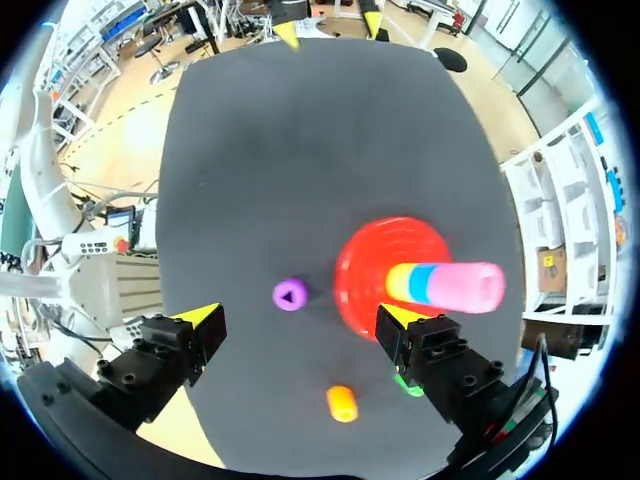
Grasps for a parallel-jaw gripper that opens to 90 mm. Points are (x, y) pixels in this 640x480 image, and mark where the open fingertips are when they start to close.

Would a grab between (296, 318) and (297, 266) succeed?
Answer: Yes

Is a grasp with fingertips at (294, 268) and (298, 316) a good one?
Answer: Yes

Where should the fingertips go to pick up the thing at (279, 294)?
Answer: [[274, 278], [310, 306]]

